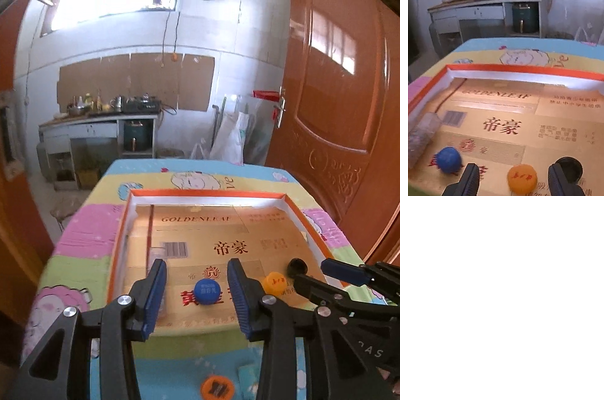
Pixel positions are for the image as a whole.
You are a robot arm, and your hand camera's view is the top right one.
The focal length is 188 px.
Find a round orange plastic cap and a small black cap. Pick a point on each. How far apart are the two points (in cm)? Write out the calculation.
Round orange plastic cap: pixel (522, 179), depth: about 17.4 cm
Small black cap: pixel (572, 170), depth: about 17.6 cm
Gap in the image plane: about 5.0 cm
Depth gap = 17.6 - 17.4 = 0.2 cm
Straight-line distance = sqrt(gap in the image plane^2 + depth gap^2) = sqrt(5.0^2 + 0.2^2) = 5.0 cm
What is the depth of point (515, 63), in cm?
37.3
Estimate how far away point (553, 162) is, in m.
0.195
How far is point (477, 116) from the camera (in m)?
0.255
